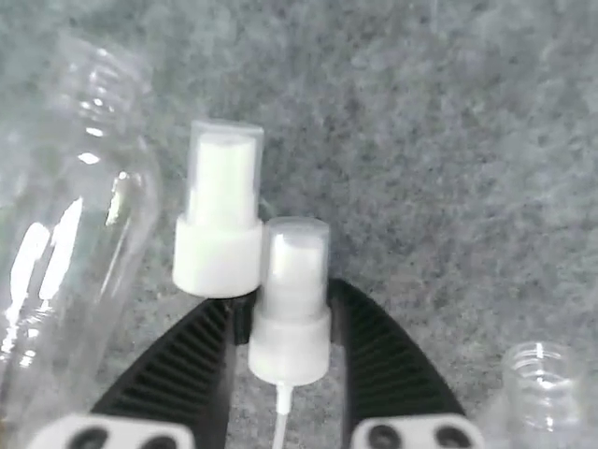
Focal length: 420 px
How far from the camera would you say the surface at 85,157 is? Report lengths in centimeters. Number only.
11.9
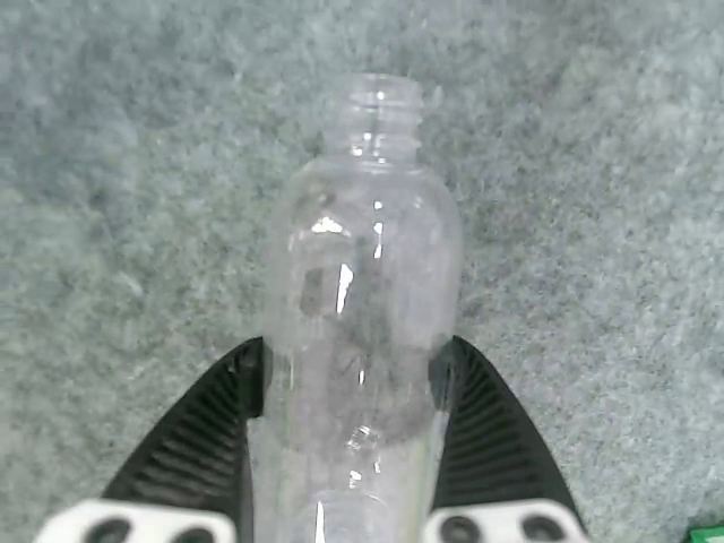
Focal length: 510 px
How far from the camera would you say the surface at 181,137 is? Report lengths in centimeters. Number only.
11.3
